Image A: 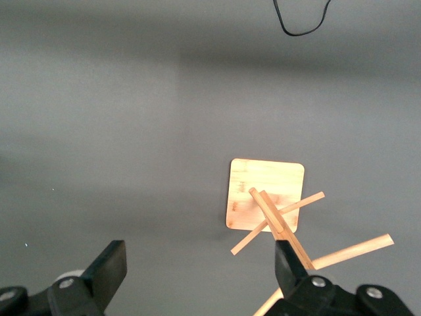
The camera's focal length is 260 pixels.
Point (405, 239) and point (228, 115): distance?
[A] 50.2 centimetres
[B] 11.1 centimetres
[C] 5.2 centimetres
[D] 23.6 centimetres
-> A
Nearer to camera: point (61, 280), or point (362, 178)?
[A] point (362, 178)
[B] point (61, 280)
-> B
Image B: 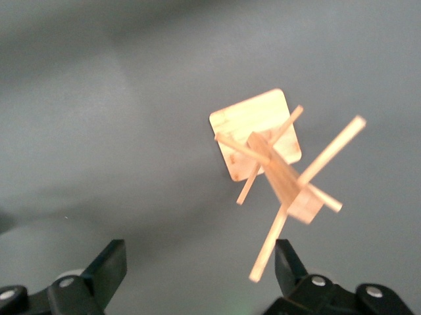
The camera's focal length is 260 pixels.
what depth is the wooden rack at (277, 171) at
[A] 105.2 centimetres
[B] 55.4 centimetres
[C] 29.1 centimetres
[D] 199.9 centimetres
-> C
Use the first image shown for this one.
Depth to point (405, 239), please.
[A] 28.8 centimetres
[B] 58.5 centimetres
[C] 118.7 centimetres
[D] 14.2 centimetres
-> B
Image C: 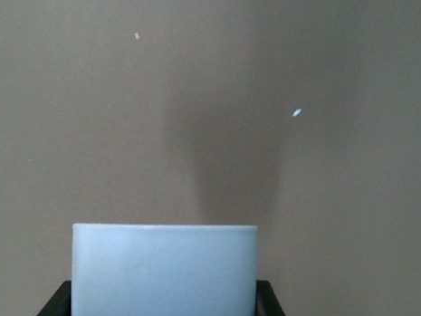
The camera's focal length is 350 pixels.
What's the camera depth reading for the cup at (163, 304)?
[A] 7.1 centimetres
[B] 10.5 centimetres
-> B
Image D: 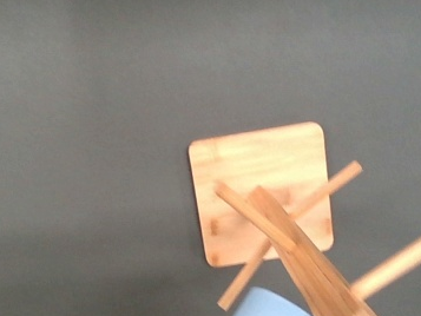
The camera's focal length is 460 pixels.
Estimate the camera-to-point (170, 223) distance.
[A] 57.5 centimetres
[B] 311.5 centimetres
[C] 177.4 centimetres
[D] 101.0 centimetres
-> A
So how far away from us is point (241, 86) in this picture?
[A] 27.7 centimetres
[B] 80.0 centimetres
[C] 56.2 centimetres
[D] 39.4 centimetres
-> C
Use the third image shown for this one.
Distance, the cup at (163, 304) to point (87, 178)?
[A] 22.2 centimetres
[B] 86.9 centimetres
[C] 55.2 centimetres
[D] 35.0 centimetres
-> A
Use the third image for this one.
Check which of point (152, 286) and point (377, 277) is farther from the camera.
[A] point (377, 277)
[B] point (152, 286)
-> A
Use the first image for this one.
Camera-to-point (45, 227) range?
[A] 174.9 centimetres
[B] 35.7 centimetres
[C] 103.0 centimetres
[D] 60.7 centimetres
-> D
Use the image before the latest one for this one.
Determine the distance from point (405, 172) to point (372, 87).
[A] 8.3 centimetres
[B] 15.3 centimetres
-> A
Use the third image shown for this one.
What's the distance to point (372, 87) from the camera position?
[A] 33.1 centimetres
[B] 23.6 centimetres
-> A
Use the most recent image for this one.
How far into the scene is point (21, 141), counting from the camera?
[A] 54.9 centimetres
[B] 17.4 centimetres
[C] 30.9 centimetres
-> A
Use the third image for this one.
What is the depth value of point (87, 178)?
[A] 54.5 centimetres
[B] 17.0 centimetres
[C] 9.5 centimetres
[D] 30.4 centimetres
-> D
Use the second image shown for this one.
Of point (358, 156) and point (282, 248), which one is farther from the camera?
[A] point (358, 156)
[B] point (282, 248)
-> A
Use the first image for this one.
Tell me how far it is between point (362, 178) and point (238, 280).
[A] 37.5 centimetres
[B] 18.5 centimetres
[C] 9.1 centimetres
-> A
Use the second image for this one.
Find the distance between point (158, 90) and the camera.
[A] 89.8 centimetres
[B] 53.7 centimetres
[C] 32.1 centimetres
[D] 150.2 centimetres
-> B
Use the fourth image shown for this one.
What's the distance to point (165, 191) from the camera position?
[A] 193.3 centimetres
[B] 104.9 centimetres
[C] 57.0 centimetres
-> C
